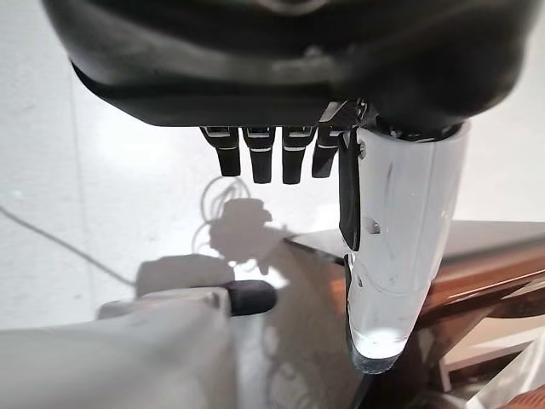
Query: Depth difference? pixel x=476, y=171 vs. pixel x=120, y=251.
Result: Around 16.9 centimeters deeper.
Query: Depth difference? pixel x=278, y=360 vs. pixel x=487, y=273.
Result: Around 26.0 centimeters deeper.
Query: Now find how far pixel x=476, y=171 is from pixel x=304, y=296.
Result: It's about 52.8 centimeters.
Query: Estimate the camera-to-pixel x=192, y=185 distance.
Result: Maybe 56.6 centimeters.
